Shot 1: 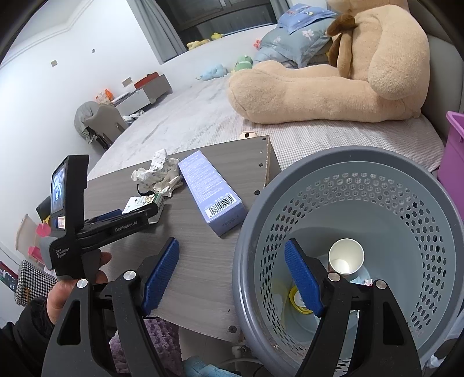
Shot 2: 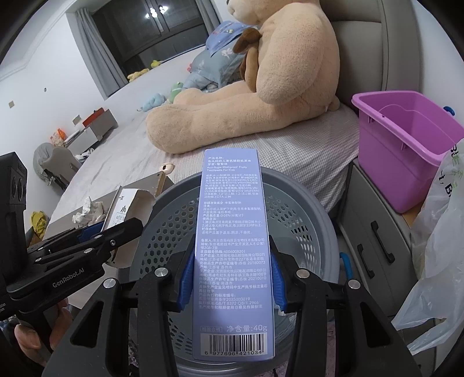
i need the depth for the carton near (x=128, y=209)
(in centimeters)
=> 15 cm
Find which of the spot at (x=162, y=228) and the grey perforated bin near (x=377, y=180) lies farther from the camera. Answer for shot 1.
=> the spot at (x=162, y=228)
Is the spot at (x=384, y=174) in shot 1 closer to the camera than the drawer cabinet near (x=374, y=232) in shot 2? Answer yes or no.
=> yes
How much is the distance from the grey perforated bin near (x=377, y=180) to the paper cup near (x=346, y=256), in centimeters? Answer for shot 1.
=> 16 cm
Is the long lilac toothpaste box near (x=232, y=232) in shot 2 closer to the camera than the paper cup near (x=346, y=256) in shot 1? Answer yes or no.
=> yes
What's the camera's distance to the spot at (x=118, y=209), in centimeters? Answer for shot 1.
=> 27 cm
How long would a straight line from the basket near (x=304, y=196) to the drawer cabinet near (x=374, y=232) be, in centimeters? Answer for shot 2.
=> 37 cm
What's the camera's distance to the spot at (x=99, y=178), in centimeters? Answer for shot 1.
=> 53 cm
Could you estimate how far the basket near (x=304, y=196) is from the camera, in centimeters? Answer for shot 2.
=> 18 cm
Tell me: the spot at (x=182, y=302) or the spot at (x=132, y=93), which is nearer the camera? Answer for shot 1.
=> the spot at (x=182, y=302)
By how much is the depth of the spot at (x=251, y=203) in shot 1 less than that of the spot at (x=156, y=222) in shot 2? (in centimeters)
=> 4 cm
